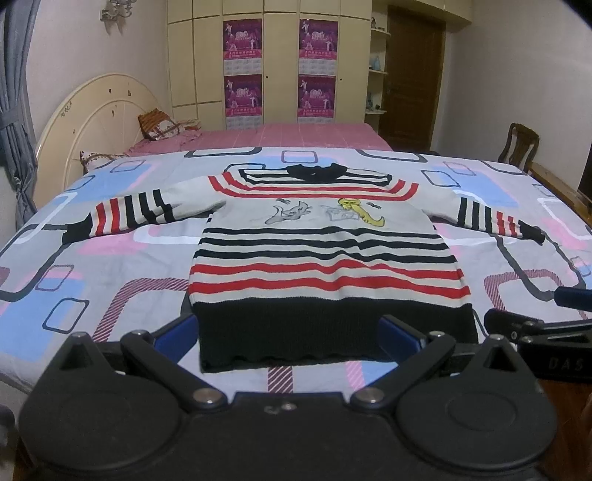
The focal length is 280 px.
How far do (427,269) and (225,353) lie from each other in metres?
0.314

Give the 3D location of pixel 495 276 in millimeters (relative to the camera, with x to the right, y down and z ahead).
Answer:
(353, 42, 382)

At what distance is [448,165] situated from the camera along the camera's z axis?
2.678 ft

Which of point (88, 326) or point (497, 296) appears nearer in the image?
point (88, 326)

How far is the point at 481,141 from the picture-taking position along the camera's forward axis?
234.1 centimetres

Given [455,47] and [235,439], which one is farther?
[455,47]

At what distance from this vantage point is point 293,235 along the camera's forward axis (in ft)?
1.520

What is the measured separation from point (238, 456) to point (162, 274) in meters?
0.384

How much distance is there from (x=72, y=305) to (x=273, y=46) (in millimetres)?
2765

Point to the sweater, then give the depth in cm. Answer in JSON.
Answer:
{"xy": [326, 259], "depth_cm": 41.4}

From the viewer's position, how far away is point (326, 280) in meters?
0.377

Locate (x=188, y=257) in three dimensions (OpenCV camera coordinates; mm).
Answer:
(-160, 8, 413)

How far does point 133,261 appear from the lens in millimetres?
402

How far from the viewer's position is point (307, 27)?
79.56 inches

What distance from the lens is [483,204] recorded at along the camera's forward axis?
59.4 centimetres

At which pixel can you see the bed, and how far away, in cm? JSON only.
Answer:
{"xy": [74, 281], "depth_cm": 35.5}

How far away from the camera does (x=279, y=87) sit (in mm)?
2420

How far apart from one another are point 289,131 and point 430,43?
8.152 ft

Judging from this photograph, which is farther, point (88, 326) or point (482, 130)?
point (482, 130)
